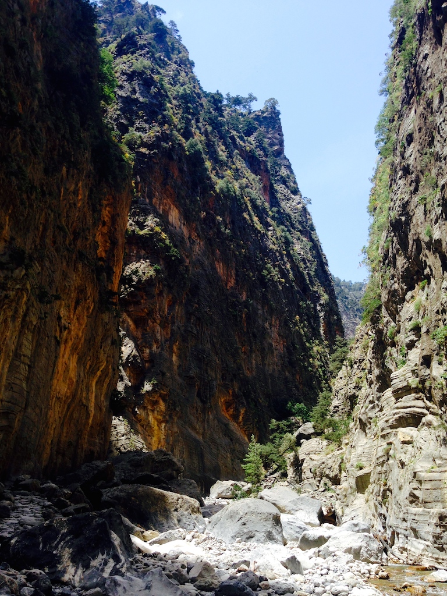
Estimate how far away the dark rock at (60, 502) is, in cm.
1046.9
